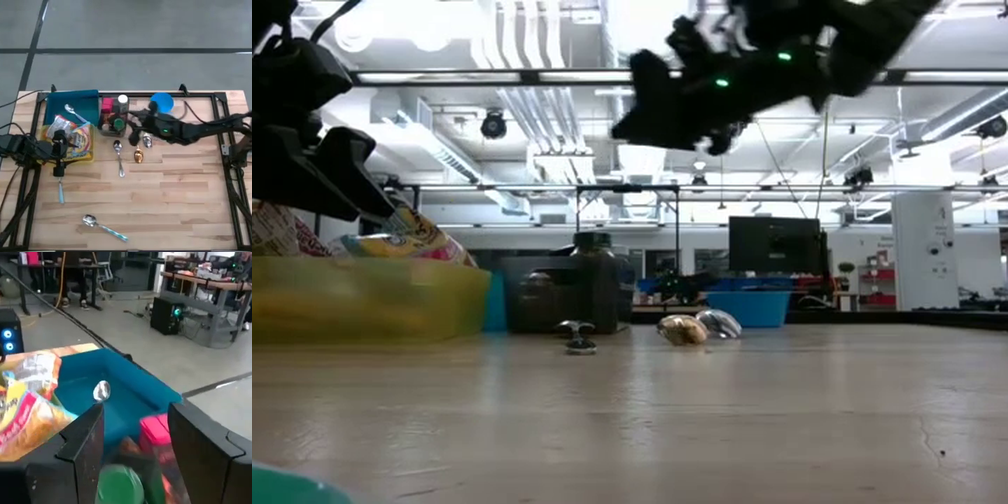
Operator: In a straight line, how far is the green-lidded jar at (x=120, y=486) from the fingertips? Give it in inches.
Robot: 4.5in
